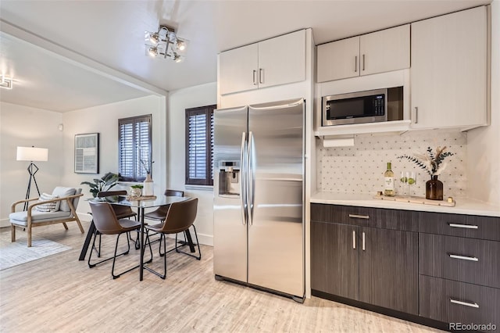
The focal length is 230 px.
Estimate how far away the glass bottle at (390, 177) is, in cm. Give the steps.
Edges: (389, 161), (389, 196)
Actual span ≈ 33.9 cm
Span in the image = 196 - 161 = 35 px
Distance from the camera = focal length · actual span / span in the image = 230 · 33.9 / 35 = 222.8 cm
